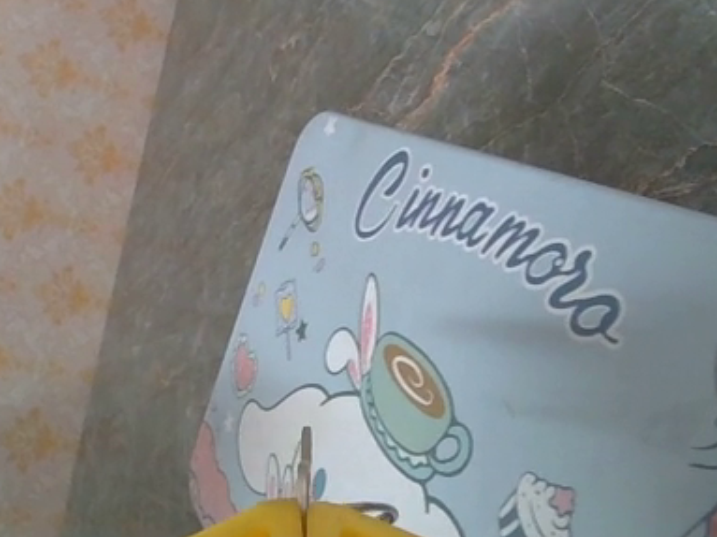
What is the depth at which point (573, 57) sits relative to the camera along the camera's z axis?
0.781 ft

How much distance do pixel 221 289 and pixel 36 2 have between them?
16.72 inches

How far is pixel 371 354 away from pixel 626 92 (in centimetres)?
11.3

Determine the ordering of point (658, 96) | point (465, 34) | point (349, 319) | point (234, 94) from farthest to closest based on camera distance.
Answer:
point (234, 94)
point (465, 34)
point (658, 96)
point (349, 319)

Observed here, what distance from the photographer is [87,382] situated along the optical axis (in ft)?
2.307

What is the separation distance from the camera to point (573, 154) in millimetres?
229

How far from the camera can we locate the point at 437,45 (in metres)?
0.305

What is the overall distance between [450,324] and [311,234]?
0.060m

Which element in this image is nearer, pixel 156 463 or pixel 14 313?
pixel 156 463

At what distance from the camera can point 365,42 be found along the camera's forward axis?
0.356m

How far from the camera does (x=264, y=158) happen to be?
432mm

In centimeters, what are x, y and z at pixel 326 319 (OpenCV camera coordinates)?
(-0.8, 1.3, 18.8)

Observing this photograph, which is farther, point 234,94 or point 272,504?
point 234,94

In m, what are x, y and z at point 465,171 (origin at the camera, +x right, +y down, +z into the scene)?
(0.023, -0.021, 0.159)

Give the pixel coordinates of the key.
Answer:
[306,472]

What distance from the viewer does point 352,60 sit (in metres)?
0.363

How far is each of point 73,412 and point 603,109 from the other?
24.26 inches

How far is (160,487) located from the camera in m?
0.458
